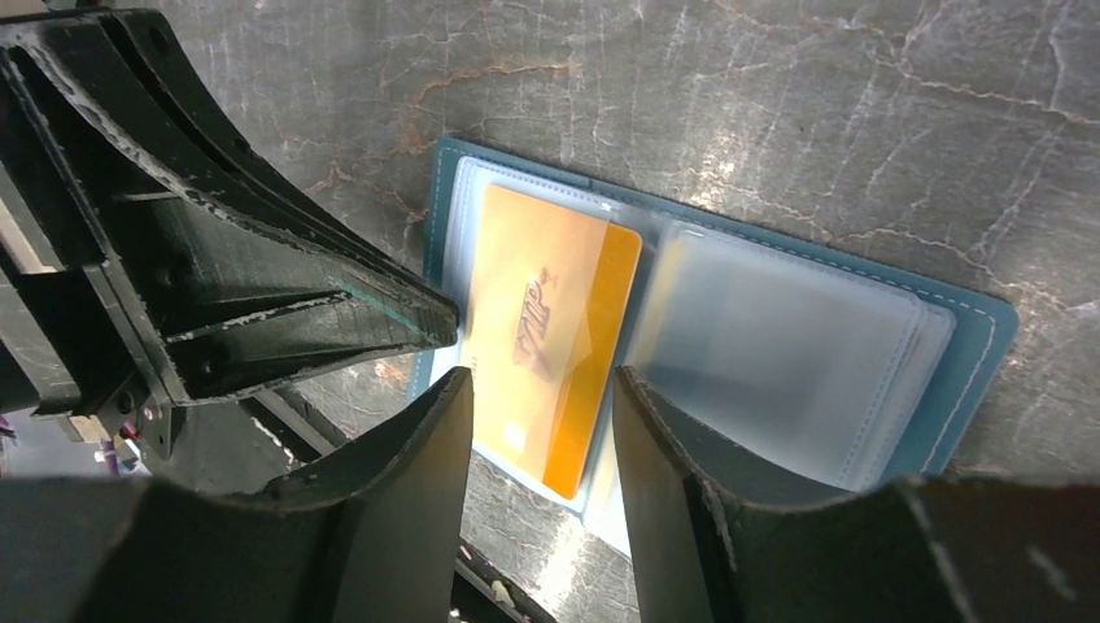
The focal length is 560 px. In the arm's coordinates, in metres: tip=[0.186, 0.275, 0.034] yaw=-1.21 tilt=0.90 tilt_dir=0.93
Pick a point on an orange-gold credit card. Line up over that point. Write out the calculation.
Orange-gold credit card: pixel (555, 258)
Where the gripper would land: (573, 365)
Gap right in the picture ≈ -0.007 m
Gap up in the picture ≈ 0.030 m
Picture right, in the arm's axes = (cos(yaw), sin(yaw)) = (cos(-1.21), sin(-1.21)) = (0.353, -0.936)
Picture up, in the arm's axes = (-sin(yaw), cos(yaw)) = (0.936, 0.353)
Move = gap right · picture right + gap up · picture up = -0.007 · (0.353, -0.936) + 0.030 · (0.936, 0.353) = (0.026, 0.017) m
New position = tip + move = (0.186, 0.275) + (0.026, 0.017) = (0.212, 0.292) m
Distance to move = √(0.026² + 0.017²) = 0.031 m
Already lined up (within 0.02 m)? 0.031 ≥ 0.02, so no
